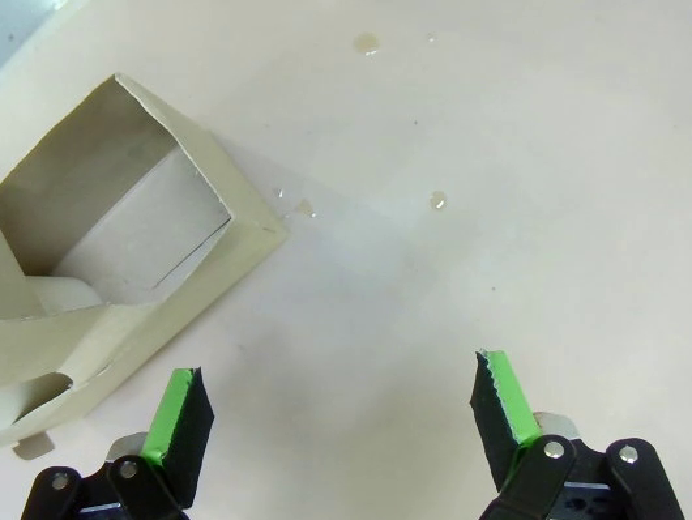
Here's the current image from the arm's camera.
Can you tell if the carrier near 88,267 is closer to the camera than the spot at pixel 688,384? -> no
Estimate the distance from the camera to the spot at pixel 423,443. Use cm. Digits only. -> 23.3
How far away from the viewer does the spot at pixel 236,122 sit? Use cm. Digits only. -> 25.1
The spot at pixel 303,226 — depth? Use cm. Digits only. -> 24.5
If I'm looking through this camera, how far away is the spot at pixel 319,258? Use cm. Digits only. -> 24.3
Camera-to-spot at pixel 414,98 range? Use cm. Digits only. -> 24.0
